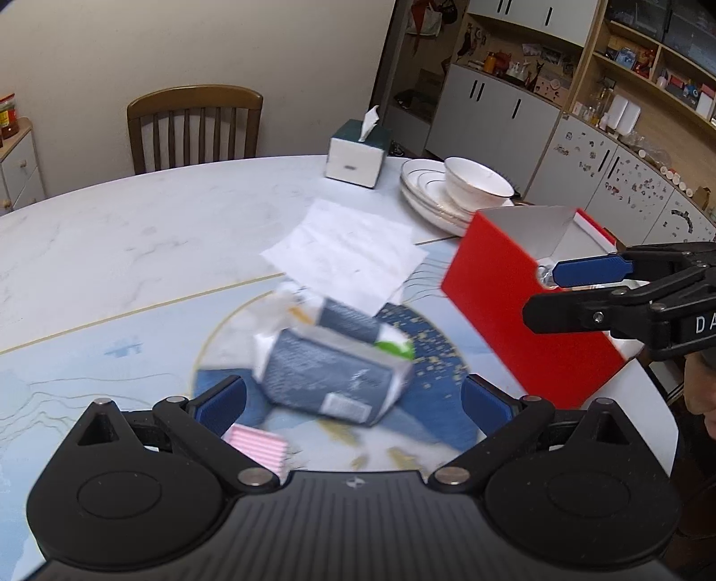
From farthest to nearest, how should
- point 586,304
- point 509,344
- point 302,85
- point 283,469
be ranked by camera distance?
1. point 302,85
2. point 509,344
3. point 283,469
4. point 586,304

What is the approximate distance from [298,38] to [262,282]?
104.6 centimetres

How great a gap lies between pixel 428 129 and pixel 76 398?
2824 millimetres

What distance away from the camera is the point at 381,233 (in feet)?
1.428

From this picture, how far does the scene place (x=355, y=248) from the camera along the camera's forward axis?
399 mm

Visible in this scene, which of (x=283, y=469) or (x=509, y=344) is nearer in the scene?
(x=283, y=469)

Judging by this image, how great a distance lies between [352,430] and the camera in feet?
0.799

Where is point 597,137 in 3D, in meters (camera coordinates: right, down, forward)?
(1.381, -0.916, 1.372)

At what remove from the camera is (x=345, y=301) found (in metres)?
0.337

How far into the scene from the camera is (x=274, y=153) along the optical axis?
3.925ft

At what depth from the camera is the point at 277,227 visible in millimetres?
405

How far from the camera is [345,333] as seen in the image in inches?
9.38

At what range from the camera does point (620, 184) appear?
1.335 metres

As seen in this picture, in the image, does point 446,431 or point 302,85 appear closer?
point 446,431

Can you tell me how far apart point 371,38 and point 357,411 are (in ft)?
4.326

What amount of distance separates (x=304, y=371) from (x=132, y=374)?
14.9 centimetres

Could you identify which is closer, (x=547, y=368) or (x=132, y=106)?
(x=547, y=368)

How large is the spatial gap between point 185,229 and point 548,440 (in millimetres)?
410

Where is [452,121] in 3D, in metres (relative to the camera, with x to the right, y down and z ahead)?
(0.748, -1.354, 2.230)

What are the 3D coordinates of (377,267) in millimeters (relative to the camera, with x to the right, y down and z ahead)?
(26, -35, 383)

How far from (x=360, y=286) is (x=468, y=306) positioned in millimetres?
120

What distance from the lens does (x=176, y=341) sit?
26.2 centimetres

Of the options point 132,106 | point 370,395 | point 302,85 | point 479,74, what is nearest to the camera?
point 370,395
